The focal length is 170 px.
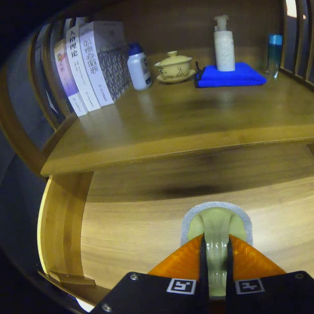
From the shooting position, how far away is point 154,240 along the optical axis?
219mm

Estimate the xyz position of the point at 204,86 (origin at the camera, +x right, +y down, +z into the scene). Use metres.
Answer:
(0.080, -0.155, 0.285)

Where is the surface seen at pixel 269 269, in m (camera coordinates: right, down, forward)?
(0.056, 0.075, 0.058)

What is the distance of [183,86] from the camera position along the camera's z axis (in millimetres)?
317

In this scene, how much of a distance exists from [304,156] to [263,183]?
0.397ft

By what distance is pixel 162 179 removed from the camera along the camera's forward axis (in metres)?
0.290

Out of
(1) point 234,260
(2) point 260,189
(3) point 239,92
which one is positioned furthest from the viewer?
(3) point 239,92

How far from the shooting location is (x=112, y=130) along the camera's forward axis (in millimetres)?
259

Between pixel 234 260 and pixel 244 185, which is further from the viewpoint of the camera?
pixel 244 185

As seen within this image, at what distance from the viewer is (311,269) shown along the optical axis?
3.93 inches

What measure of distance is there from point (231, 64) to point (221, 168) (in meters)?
0.271

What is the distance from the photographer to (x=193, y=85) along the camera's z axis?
311 mm

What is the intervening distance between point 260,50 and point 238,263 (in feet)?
1.709

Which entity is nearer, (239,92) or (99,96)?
(239,92)

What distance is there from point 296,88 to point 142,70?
0.327 metres

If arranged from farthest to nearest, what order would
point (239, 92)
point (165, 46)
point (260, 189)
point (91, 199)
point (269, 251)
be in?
point (165, 46)
point (91, 199)
point (239, 92)
point (260, 189)
point (269, 251)

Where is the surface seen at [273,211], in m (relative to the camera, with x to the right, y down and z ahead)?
(0.164, 0.093, 0.189)

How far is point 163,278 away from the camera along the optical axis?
65 mm

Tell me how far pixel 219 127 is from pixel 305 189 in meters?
0.192

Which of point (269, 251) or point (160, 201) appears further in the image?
point (160, 201)

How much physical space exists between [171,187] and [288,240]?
206 mm

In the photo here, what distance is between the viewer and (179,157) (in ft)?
0.610

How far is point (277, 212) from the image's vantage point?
0.184 metres
